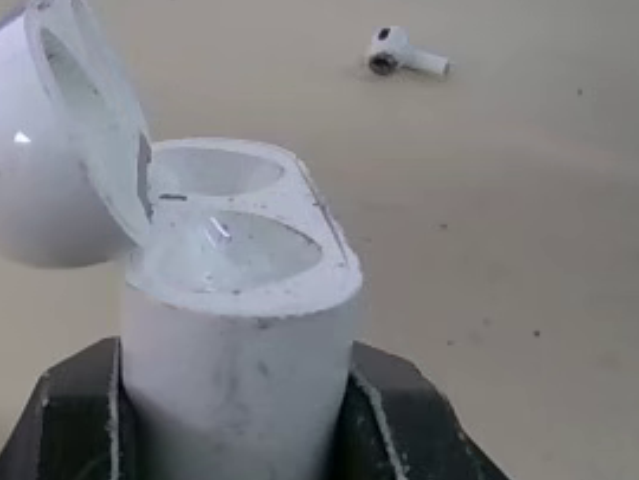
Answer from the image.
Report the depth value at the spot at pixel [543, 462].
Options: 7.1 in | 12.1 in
7.1 in
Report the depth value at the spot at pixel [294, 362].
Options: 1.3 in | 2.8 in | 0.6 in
2.8 in
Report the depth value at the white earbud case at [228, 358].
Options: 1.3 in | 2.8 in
2.8 in
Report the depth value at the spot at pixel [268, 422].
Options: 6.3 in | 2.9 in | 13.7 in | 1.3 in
2.9 in
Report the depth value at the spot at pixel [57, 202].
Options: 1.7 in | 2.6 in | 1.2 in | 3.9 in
2.6 in
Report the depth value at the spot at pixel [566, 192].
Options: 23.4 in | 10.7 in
10.7 in
